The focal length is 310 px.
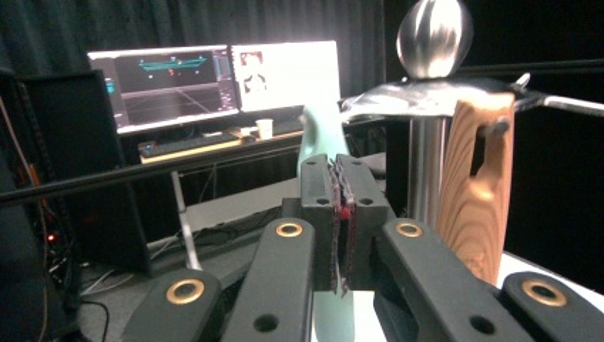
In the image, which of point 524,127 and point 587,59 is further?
point 524,127

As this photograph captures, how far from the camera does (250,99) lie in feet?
5.328

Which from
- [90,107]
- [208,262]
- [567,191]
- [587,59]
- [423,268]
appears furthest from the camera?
[208,262]

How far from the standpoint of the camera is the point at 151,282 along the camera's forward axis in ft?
5.588

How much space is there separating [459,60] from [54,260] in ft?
6.287

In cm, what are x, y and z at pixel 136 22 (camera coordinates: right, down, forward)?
(-90.1, -81.0, 166.4)

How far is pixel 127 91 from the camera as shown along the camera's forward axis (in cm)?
134.4

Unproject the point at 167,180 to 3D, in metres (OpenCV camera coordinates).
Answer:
(-0.854, 0.055, 1.956)

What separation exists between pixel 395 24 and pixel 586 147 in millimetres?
871

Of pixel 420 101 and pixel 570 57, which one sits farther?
pixel 570 57

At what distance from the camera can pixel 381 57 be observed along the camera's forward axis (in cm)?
247.5

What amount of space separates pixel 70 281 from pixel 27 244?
0.581 m

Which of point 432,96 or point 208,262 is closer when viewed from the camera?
point 432,96

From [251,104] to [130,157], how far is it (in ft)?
2.195

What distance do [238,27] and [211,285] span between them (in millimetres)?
2106

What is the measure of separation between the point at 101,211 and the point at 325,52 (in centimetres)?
147.6

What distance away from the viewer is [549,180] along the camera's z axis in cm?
111.9

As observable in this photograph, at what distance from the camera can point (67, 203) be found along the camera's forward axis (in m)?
1.687

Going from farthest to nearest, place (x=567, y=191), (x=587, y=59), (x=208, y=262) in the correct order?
(x=208, y=262)
(x=567, y=191)
(x=587, y=59)

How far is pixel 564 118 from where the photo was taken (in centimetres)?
104.4

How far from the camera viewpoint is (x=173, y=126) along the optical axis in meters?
1.473

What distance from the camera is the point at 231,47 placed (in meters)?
1.523

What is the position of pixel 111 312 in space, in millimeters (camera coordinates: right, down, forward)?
(-935, 694, 1507)
